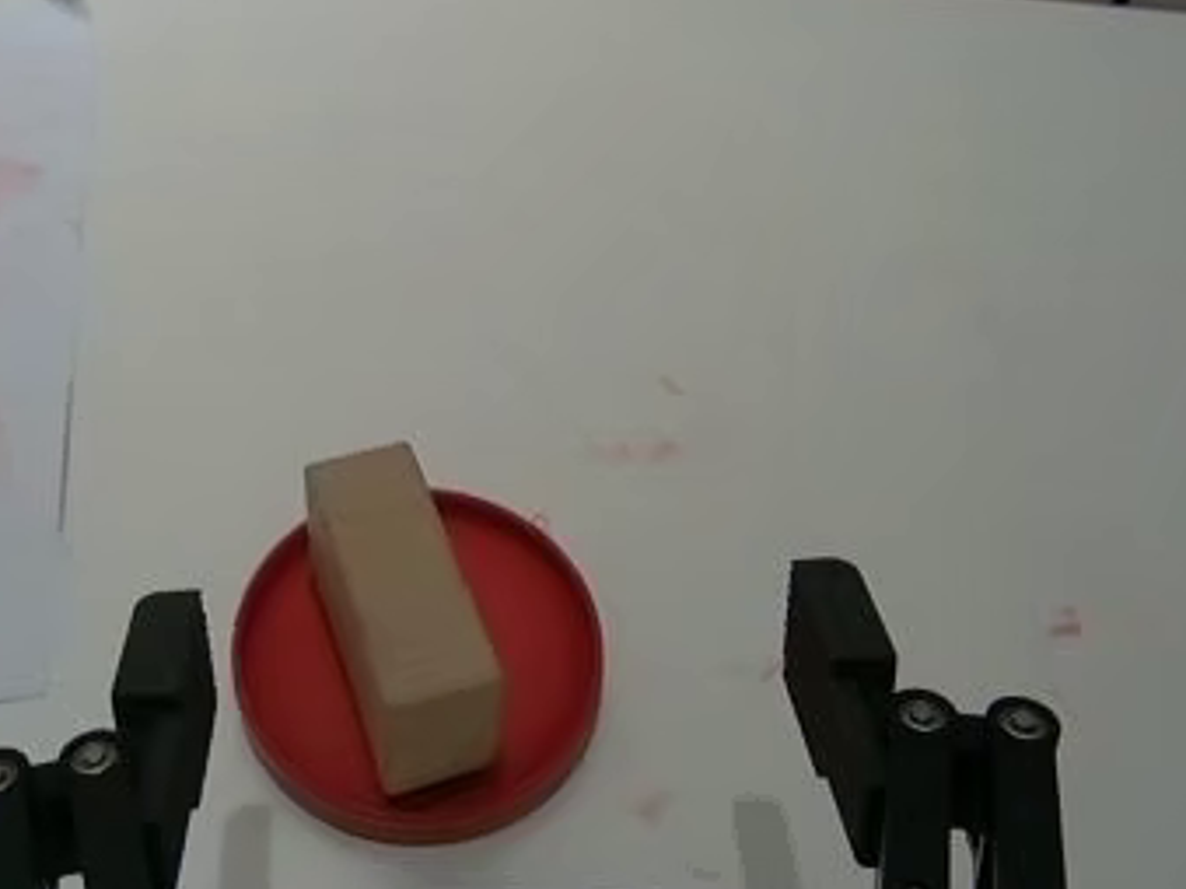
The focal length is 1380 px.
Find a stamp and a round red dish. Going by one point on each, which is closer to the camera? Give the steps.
Stamp: at (400, 617), depth ~ 20.6 cm
Round red dish: at (537, 656), depth ~ 23.8 cm
Depths: 20.6 < 23.8
Closer to the camera: stamp
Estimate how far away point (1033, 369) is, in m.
0.306
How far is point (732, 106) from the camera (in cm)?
35.8
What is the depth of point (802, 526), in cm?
27.0
